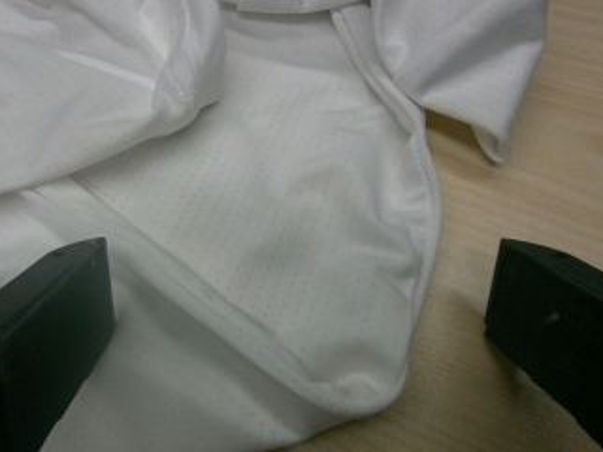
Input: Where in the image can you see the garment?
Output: (268,236)
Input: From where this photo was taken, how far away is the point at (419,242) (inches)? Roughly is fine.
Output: 4 inches
